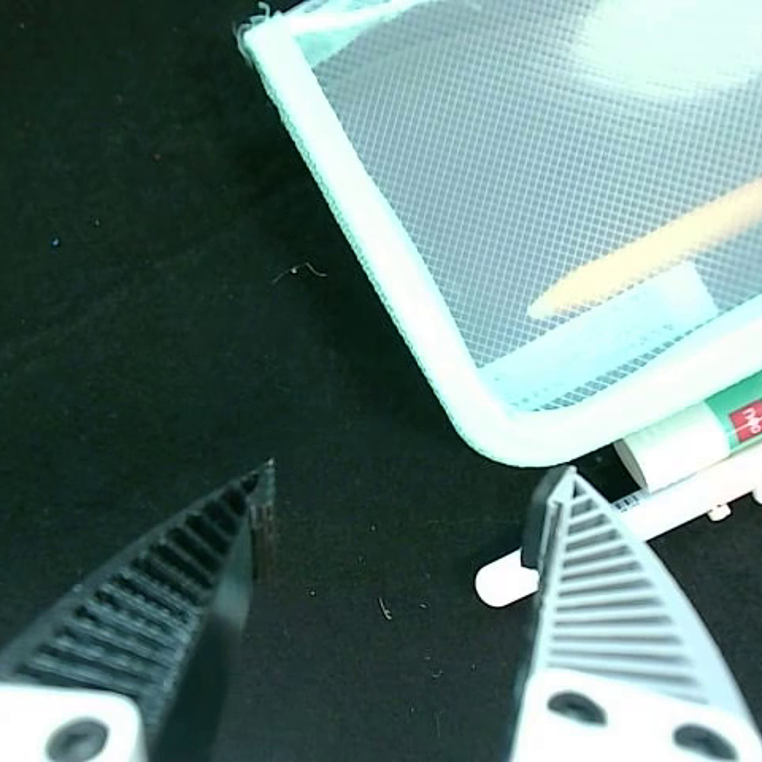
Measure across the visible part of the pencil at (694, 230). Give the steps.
Actual size ~ 1.0 cm
Endpoints: (685, 213), (704, 250)
Size in the image = sqrt((704 - 685)**2 + (250 - 213)**2) = 42 px
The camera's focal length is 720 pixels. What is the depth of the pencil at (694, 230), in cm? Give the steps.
Distance = focal length * actual size / size in the image = 720 * 1.0 / 42 = 17.1 cm
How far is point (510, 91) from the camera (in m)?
0.18
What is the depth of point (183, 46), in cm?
19.1
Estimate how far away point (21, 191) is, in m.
0.20
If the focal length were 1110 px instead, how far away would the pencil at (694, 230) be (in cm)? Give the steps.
Distance = focal length * actual size / size in the image = 1110 * 1.0 / 42 = 26.4 cm
